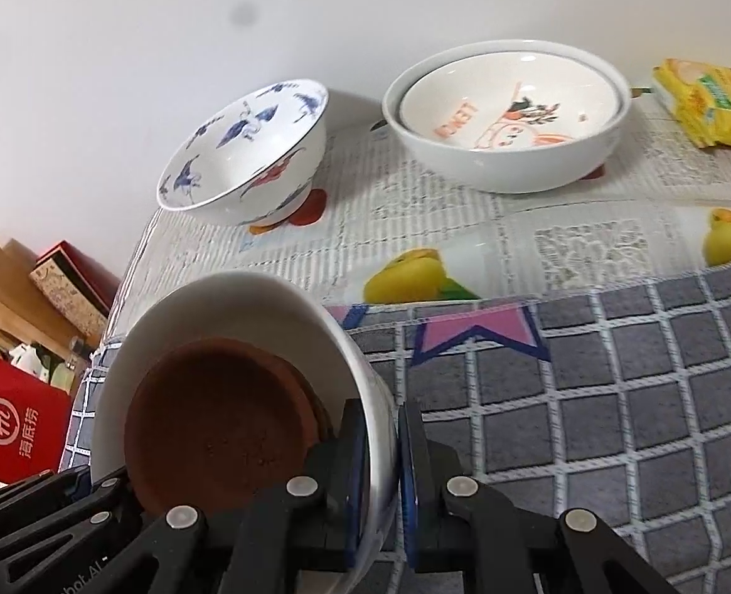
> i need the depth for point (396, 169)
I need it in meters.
0.341m.
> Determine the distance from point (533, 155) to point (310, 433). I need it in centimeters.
19.7cm.
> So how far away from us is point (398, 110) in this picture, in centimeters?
29.0cm.
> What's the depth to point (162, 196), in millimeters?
312mm.
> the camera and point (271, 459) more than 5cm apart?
Yes.
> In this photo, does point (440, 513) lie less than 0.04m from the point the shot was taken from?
No.
